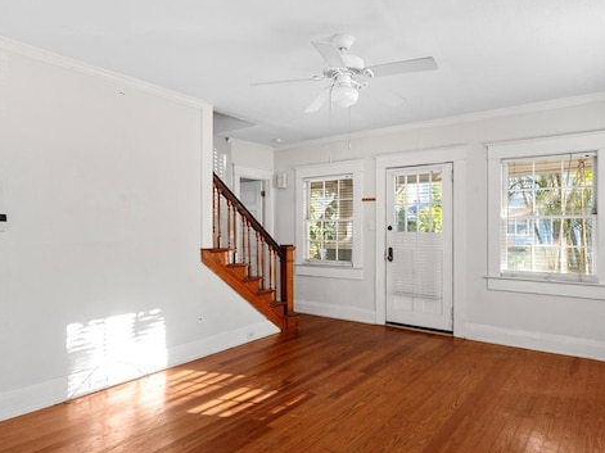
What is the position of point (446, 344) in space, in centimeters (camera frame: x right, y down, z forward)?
(167, 137, 473)

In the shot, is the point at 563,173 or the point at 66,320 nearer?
the point at 66,320

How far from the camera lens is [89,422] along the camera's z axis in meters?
3.05

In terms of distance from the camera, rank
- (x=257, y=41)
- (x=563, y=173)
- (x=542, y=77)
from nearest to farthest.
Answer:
(x=257, y=41) < (x=542, y=77) < (x=563, y=173)

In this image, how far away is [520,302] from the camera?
14.9 ft

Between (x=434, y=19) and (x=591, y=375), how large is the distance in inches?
134

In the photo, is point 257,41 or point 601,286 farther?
point 601,286

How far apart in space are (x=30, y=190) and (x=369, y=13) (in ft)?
9.13

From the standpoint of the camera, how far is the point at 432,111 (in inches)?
187

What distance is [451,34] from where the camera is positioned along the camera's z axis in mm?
2871

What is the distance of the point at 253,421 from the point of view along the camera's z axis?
2.96 meters

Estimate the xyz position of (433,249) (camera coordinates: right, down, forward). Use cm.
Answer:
(168, 30, 522)

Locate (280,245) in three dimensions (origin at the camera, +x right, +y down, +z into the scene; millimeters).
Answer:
(-307, 283, 6160)

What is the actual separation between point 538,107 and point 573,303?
2143 millimetres

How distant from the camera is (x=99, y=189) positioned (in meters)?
3.71

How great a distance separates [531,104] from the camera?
4.41 m

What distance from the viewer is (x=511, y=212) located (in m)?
4.64

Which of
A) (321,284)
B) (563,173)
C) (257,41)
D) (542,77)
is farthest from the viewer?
(321,284)

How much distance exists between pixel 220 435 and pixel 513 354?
317 centimetres

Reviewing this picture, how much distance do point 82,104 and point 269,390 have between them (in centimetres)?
285

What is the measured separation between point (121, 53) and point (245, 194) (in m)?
3.73

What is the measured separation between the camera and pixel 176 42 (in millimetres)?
3133

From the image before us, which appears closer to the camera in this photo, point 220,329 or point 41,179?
point 41,179
